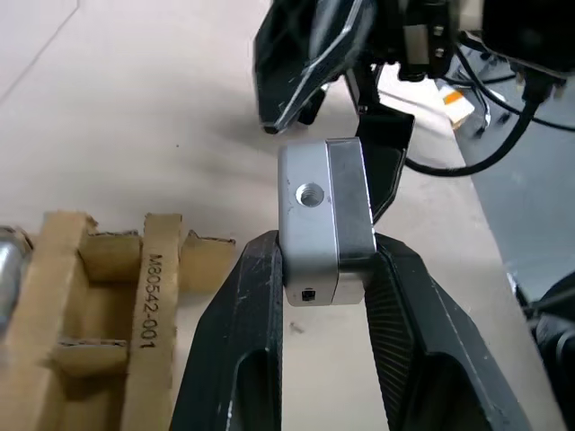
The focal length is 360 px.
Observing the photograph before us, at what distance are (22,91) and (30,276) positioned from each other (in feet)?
0.570

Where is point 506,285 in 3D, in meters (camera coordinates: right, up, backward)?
(0.170, -0.053, -0.276)

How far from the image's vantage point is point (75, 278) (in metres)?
0.151

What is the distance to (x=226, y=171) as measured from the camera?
256mm

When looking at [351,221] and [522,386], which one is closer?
[351,221]

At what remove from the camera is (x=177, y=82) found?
29.8 centimetres

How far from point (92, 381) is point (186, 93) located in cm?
22.1

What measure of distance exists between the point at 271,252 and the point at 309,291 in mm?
20

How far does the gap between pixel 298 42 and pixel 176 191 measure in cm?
16.0

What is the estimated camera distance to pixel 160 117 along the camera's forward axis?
0.882 feet

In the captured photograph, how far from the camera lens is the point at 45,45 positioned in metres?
0.278

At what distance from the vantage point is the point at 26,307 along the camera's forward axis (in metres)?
0.136

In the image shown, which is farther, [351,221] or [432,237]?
[432,237]

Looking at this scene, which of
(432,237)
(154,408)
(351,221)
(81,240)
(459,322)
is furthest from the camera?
(432,237)

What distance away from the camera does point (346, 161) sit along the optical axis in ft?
0.309

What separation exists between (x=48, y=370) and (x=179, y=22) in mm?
332

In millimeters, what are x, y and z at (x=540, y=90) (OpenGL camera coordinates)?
(105, 53, -148)

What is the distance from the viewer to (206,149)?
26.3 cm

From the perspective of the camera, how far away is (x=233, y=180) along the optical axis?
0.253m

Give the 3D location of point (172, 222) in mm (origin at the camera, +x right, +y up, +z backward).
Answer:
(-57, -2, -176)

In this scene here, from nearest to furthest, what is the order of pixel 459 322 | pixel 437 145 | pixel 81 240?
pixel 459 322 < pixel 81 240 < pixel 437 145

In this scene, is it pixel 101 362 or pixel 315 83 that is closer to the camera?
pixel 315 83

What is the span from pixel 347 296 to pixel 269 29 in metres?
0.079
